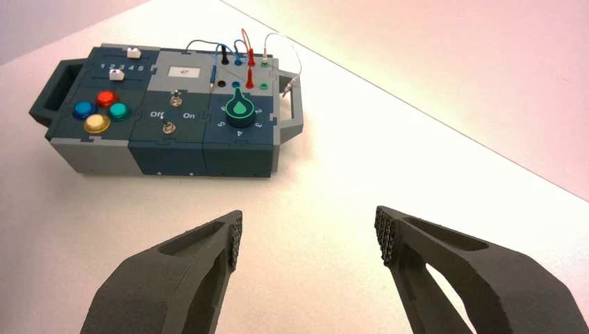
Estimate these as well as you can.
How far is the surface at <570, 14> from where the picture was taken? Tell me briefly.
Roughly 36.9cm.

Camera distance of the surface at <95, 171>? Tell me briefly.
About 44.4cm from the camera.

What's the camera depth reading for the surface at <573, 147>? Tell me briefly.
About 45.8cm from the camera.

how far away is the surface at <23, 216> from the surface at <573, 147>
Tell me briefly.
Looks like 83.0cm.

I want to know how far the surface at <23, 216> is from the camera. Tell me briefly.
Its depth is about 41.8cm.

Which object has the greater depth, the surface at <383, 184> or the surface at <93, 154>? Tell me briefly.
The surface at <383, 184>, by depth.

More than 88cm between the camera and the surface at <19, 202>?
Nope.

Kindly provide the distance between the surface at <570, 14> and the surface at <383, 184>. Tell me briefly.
I'd say 31.9cm.

